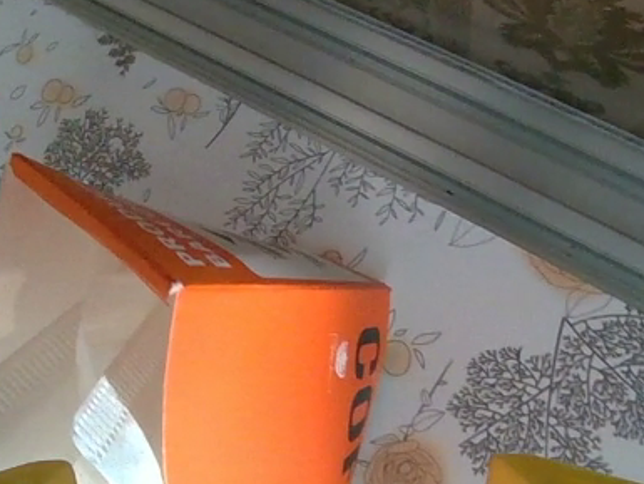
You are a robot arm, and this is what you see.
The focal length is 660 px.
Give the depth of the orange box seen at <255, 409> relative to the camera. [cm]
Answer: 14.8 centimeters.
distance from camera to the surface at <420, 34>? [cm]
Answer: 27.5 centimeters.
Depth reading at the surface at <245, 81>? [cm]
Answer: 26.4 centimeters.
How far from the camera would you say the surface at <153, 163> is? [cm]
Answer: 26.7 centimeters.
